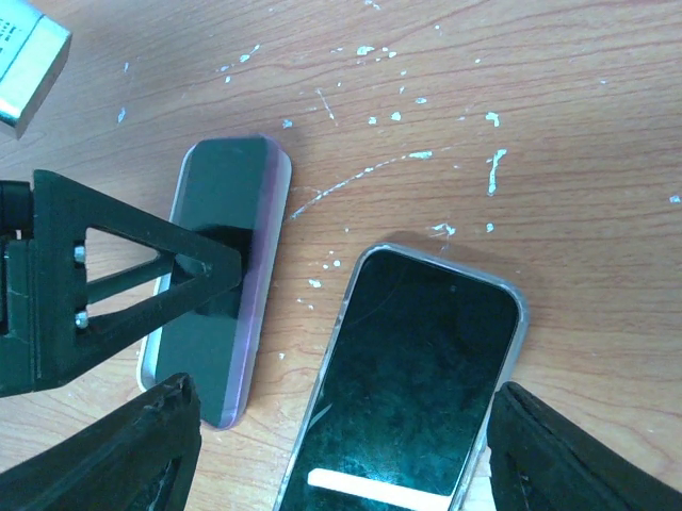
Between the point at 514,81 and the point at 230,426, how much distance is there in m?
0.21

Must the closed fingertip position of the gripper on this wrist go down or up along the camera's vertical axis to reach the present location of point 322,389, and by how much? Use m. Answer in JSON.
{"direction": "down", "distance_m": 0.030}

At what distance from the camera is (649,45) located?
0.523 feet

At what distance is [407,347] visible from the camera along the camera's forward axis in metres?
0.17

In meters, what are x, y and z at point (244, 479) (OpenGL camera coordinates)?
(-0.050, -0.118, -0.216)

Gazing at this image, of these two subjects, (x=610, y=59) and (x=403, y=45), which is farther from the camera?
(x=403, y=45)

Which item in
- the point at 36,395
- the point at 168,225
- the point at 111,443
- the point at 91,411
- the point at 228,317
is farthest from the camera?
the point at 36,395

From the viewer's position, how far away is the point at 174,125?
27.5 centimetres

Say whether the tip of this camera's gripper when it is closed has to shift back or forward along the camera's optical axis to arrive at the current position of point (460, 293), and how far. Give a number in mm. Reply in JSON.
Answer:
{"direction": "forward", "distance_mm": 72}

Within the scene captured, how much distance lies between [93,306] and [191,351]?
119 mm

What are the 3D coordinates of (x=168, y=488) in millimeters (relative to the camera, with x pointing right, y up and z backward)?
(-33, -46, -80)

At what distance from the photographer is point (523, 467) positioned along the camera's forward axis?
0.08 metres

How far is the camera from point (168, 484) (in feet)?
0.26

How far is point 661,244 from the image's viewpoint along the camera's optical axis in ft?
0.49

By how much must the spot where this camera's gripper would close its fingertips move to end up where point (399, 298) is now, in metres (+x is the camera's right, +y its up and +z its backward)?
(0.024, 0.013, -0.084)

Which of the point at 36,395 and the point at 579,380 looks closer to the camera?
the point at 579,380

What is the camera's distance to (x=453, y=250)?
183mm

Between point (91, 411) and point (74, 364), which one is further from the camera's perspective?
point (91, 411)

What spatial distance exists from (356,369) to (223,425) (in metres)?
0.07

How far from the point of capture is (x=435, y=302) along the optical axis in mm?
172

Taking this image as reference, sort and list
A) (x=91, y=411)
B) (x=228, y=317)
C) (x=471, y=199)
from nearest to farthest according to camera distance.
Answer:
(x=471, y=199) < (x=228, y=317) < (x=91, y=411)

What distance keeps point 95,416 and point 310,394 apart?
0.553ft

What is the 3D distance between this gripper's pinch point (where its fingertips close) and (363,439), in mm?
96

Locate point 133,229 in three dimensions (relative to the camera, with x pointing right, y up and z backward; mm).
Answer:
(-71, 8, -143)

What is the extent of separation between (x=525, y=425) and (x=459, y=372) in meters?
0.09

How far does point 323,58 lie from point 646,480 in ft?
0.74

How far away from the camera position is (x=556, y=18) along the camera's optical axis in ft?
0.58
